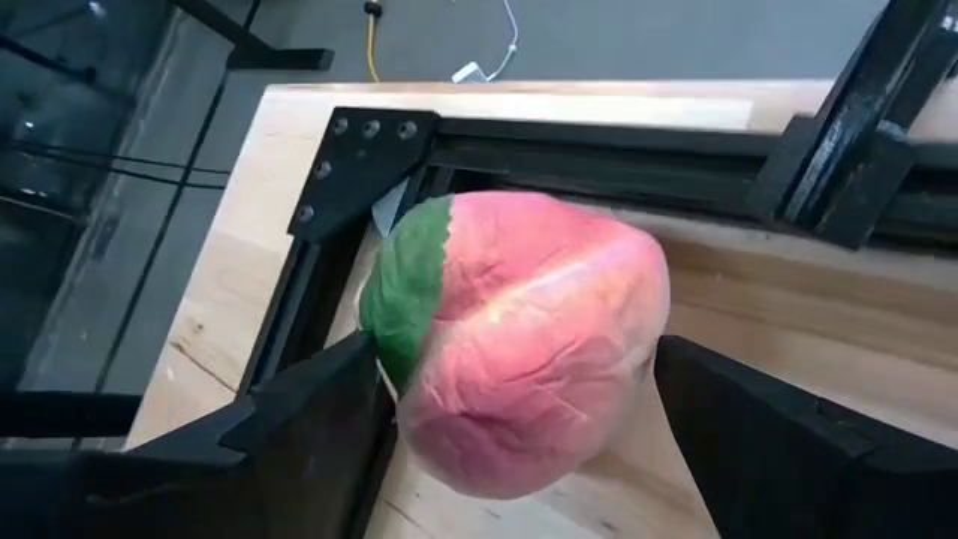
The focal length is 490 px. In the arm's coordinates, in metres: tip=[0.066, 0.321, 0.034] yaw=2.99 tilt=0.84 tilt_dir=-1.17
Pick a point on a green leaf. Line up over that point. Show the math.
Green leaf: pixel (404, 292)
Going straight down, the gripper lands at: (526, 357)
Gap right in the image ~ -0.016 m
Gap up in the image ~ 0.012 m
Image right, in the arm's axes = (cos(yaw), sin(yaw)) = (cos(2.99), sin(2.99)) = (-0.989, 0.151)
Image up, in the arm's axes = (-sin(yaw), cos(yaw)) = (-0.151, -0.989)
Move = gap right * image right + gap up * image up = -0.016 * (-0.989, 0.151) + 0.012 * (-0.151, -0.989) = (0.014, -0.014) m
Goal = tip + move = (0.066, 0.321) + (0.014, -0.014) = (0.080, 0.307) m
Length of the move = sqrt(0.014**2 + (-0.014)**2) = 0.01980 m
Lined up to begin with (within 0.02 m)? 0.01980 < 0.02, so yes
